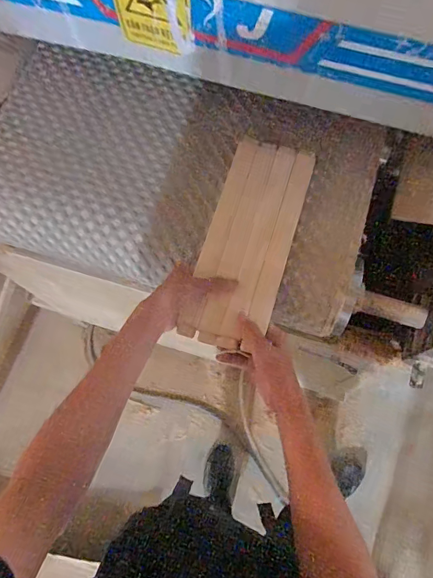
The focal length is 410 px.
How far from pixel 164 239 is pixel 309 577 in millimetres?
1181

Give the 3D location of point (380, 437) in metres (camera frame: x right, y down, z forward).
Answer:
(0.561, 0.506, 1.328)

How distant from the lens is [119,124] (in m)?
0.689

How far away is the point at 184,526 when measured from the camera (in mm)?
765

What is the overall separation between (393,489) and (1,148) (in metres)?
1.437

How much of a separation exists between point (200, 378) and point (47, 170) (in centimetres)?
94.5

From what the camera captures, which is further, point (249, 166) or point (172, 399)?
point (172, 399)

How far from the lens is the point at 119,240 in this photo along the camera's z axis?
0.644 meters

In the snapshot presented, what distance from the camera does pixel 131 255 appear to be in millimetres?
645

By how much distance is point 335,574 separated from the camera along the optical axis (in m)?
1.175

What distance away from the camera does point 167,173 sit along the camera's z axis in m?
0.653

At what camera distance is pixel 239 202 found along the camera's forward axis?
0.609 m

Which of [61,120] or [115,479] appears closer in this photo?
[61,120]

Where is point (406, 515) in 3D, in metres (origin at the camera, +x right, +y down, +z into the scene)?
(0.629, 0.751, 1.277)

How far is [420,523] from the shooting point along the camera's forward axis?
49.80 inches

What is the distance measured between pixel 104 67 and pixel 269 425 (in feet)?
3.710

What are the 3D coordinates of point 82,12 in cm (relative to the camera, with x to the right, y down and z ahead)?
(-18.5, -38.2, 59.5)

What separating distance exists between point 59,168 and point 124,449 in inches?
40.98

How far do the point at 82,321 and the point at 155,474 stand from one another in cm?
58.9

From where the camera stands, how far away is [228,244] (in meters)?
0.590

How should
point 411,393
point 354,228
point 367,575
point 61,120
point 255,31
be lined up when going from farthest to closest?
point 411,393 > point 367,575 > point 61,120 > point 354,228 > point 255,31

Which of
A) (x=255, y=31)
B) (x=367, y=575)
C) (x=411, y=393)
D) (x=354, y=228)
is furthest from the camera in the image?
(x=411, y=393)
